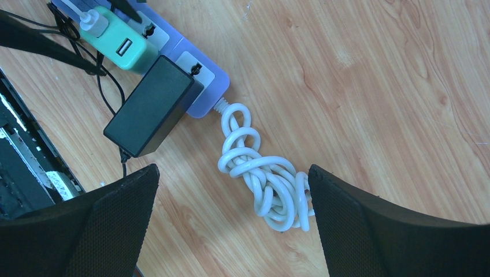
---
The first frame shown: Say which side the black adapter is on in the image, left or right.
left
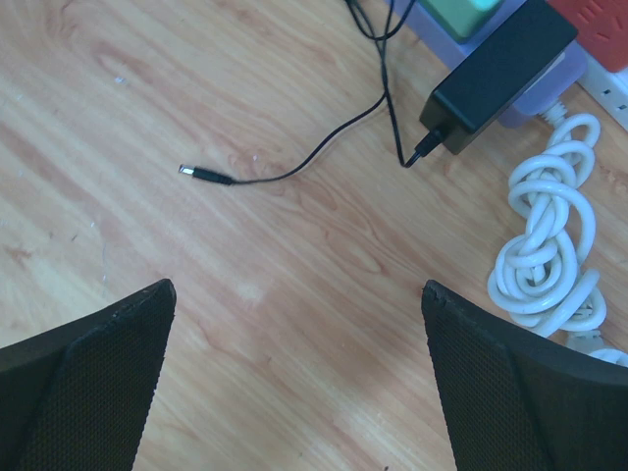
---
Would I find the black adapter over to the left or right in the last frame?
right
